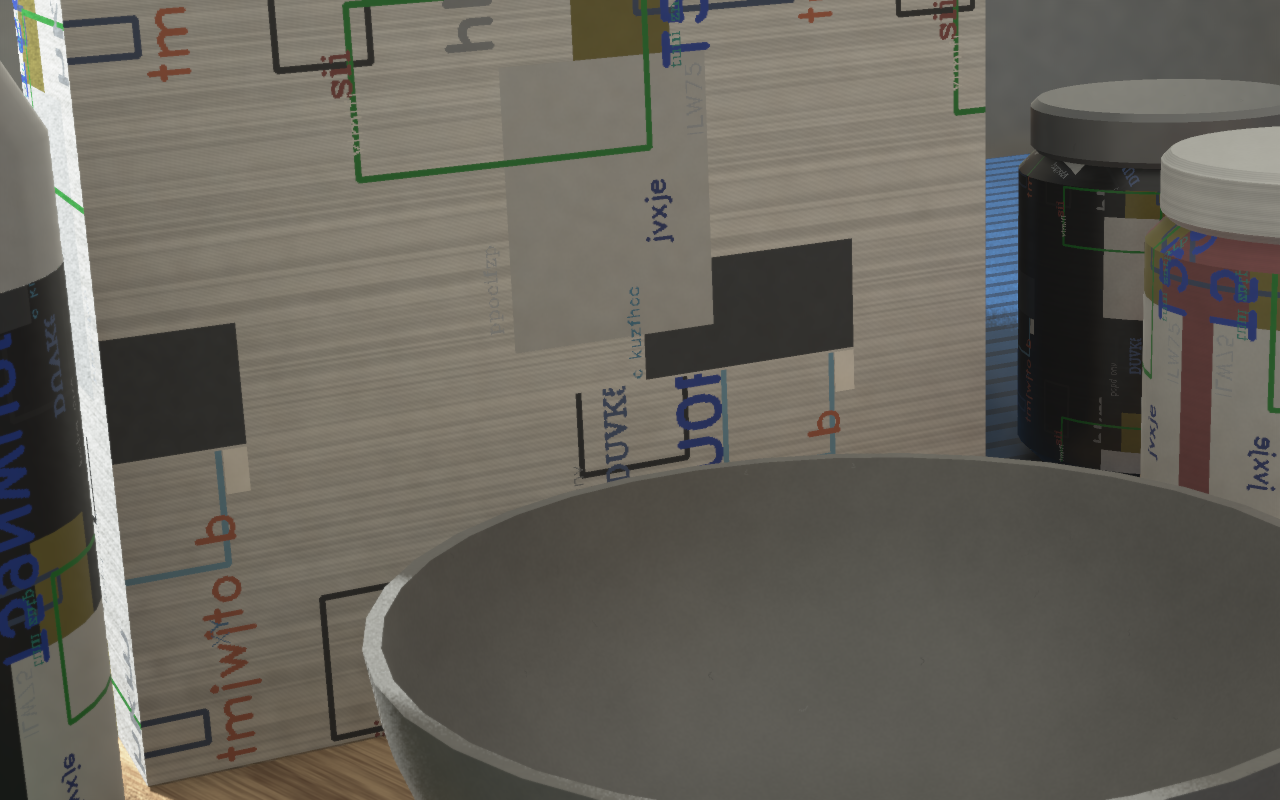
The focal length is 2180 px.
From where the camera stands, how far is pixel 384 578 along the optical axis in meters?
0.460

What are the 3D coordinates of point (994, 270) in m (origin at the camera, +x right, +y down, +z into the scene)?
(0.146, -0.053, 0.898)

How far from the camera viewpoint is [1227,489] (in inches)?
18.40

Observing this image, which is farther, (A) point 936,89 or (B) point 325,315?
(A) point 936,89

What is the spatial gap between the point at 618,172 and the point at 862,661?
0.115m

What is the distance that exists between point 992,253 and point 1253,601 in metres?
0.549

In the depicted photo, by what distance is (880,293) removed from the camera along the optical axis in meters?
0.496

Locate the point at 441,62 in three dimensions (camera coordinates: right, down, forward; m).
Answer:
(-0.040, -0.068, 0.440)

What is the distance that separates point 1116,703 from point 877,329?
4.71 inches

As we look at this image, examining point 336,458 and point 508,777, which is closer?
point 508,777

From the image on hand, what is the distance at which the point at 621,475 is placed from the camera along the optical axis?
47.8cm

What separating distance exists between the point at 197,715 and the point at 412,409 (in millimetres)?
77

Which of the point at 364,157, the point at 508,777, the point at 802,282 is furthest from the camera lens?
the point at 802,282

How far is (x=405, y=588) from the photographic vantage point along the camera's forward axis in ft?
1.238

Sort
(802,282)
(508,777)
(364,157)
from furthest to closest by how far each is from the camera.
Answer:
(802,282), (364,157), (508,777)

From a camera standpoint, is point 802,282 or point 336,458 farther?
point 802,282

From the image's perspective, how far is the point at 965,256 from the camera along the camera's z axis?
504 mm

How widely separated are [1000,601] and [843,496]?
0.123 feet

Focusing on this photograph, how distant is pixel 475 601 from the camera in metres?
0.401

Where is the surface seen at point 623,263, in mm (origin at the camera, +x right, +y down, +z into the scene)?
(-4, -29, 467)

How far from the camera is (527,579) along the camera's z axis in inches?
16.28

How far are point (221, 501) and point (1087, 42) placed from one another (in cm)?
86.1

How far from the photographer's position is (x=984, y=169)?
0.501 metres
